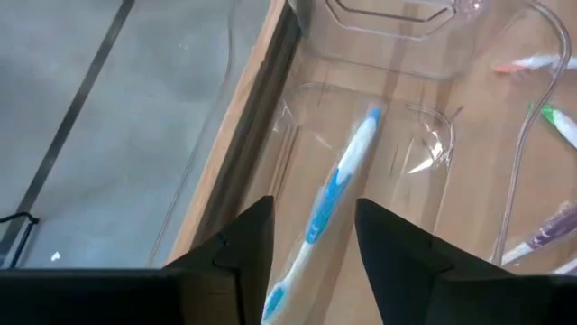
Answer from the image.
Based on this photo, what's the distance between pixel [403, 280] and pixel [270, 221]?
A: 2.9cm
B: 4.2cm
B
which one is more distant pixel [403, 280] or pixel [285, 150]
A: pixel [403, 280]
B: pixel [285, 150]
B
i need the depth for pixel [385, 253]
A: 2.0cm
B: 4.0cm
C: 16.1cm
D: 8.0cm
D
